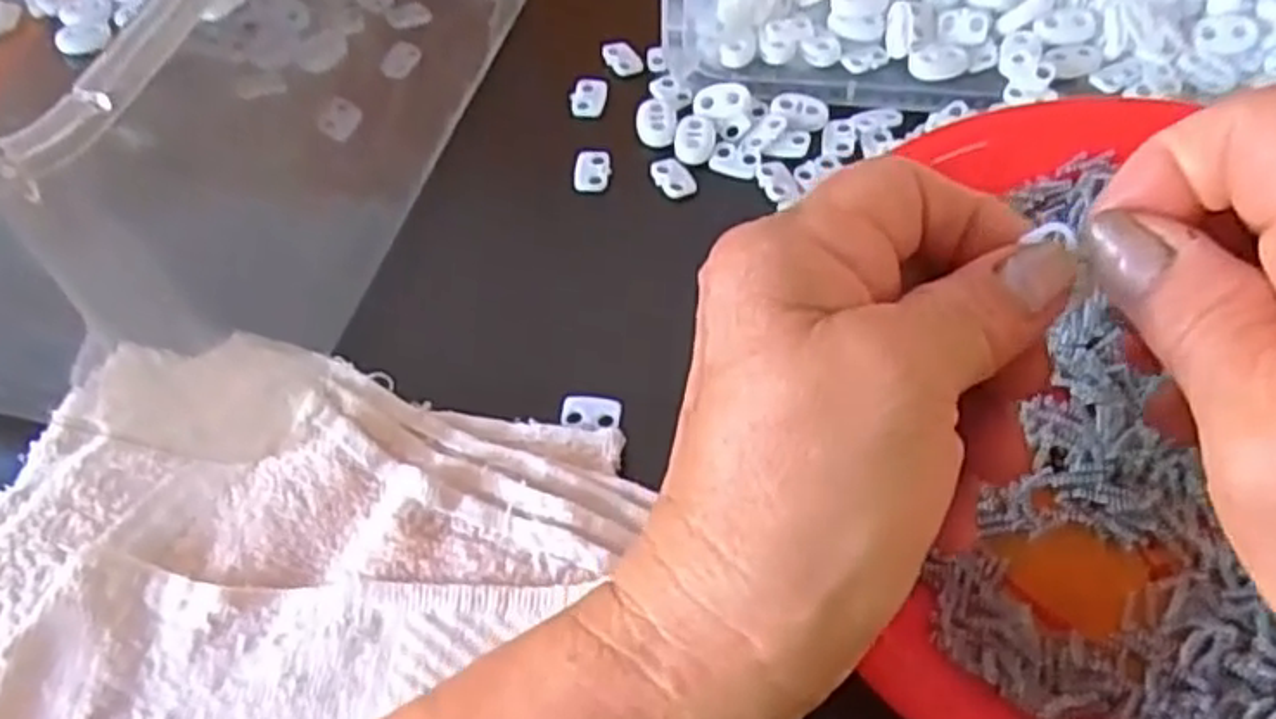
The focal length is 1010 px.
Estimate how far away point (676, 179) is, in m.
0.369
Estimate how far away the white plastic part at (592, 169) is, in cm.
37.7
